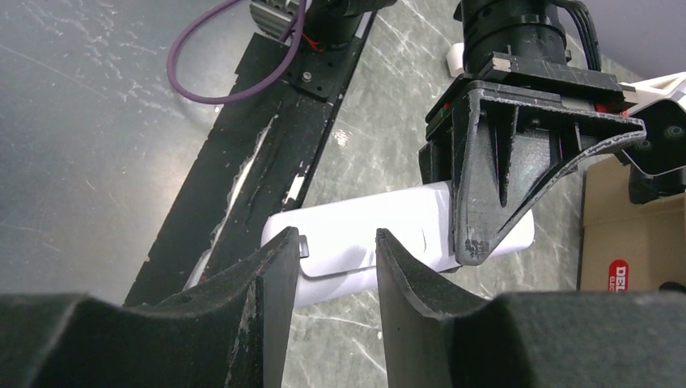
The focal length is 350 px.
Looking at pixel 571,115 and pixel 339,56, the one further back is pixel 339,56.
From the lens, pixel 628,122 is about 17.8 cm away.
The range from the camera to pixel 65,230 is 32.7 cm.
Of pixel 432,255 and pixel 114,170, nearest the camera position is pixel 432,255.
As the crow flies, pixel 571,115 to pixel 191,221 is 33.8 cm.
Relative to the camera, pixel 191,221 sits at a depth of 36.1 cm.
